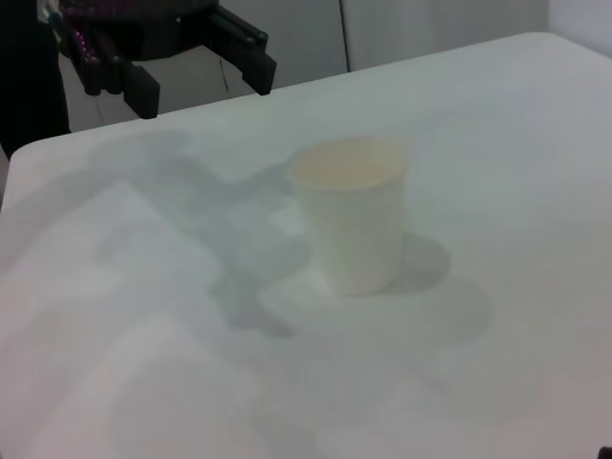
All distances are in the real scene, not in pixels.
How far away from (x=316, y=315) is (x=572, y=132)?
0.308m

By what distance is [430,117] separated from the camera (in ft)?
2.205

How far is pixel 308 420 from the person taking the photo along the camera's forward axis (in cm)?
36.6

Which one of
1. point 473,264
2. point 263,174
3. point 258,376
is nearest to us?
point 258,376

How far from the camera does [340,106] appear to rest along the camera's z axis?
0.718 m

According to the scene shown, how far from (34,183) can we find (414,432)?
0.437 metres

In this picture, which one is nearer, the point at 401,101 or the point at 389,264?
the point at 389,264

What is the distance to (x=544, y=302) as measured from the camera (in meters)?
0.422

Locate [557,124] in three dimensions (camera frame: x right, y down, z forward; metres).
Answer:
(0.219, -0.092, 0.625)

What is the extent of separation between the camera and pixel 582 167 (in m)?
0.554

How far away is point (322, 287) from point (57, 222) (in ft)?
0.788

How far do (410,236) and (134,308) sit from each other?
191 mm

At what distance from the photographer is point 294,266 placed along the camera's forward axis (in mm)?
485

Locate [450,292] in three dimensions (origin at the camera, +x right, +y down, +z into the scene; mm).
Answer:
(88, 39, 440)

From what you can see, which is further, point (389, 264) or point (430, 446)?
point (389, 264)

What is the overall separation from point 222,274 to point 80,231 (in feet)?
0.458

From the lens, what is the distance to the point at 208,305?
0.459 m

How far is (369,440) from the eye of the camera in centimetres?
35.0

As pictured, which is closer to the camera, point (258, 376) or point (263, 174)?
point (258, 376)

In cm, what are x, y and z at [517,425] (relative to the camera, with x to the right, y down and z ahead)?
(10.1, 9.4, 34.7)

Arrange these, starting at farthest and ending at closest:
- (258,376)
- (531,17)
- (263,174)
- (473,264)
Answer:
(531,17), (263,174), (473,264), (258,376)

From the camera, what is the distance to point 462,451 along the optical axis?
0.338m

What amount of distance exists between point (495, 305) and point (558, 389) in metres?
0.073
